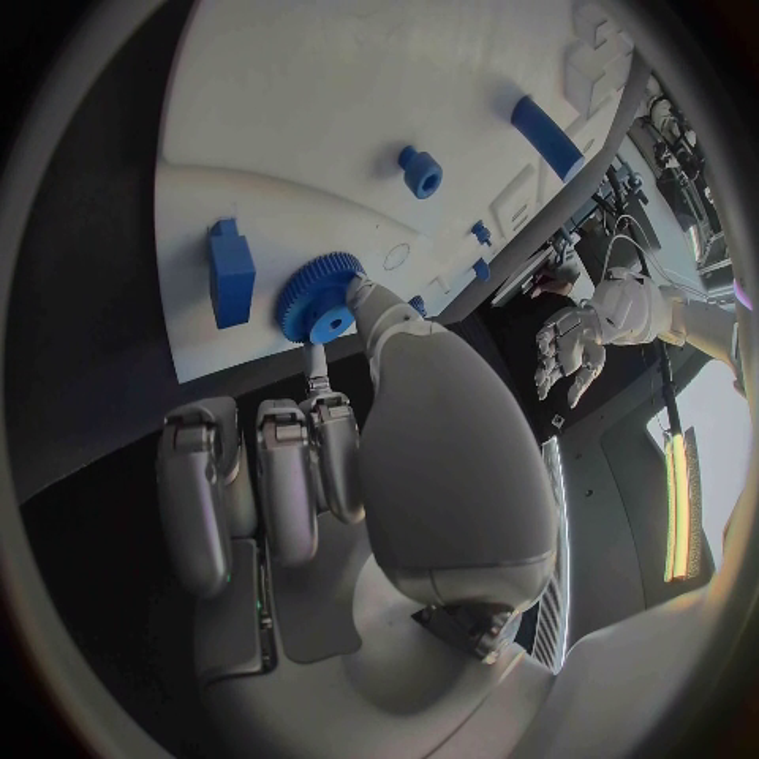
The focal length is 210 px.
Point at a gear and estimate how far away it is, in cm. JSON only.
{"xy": [317, 294], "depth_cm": 11.1}
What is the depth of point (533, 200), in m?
0.17
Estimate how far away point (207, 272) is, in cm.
6.8
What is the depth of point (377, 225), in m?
0.11
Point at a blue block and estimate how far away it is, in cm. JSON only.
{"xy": [231, 274], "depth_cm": 5.1}
